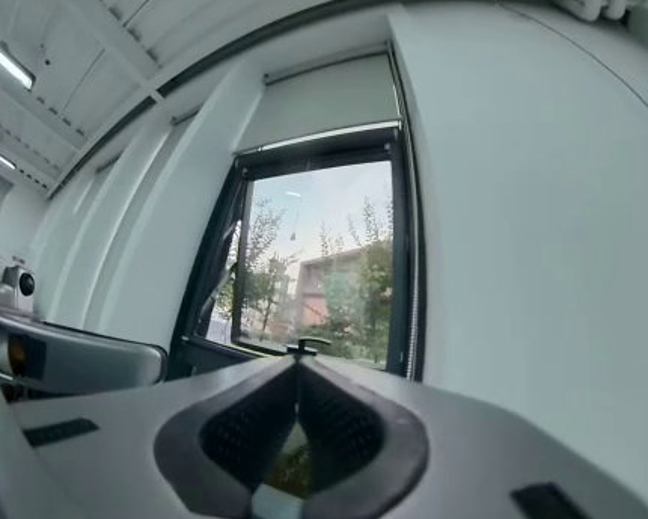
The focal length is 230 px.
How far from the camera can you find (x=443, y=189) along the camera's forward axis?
32.6 cm

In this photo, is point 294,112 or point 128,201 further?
point 128,201

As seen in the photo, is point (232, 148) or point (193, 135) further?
point (232, 148)

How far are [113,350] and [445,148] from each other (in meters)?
0.485

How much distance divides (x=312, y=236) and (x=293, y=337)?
389 mm

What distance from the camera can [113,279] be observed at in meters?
0.527

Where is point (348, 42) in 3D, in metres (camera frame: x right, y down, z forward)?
(0.160, -1.151, 0.925)

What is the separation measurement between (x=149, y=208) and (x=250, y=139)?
1.848 ft

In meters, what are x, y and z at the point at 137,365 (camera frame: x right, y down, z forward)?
(-0.101, 0.061, 0.097)

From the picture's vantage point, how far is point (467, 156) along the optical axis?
333 mm

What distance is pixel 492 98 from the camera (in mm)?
365

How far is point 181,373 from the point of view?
2.256 feet

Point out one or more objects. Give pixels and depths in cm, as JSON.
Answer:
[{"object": "blind", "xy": [332, 97], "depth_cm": 87.6}]

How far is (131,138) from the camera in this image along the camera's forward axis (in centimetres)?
160.1

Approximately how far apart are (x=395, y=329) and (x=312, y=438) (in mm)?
471

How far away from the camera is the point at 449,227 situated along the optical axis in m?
0.302

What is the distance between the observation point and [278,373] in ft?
0.310
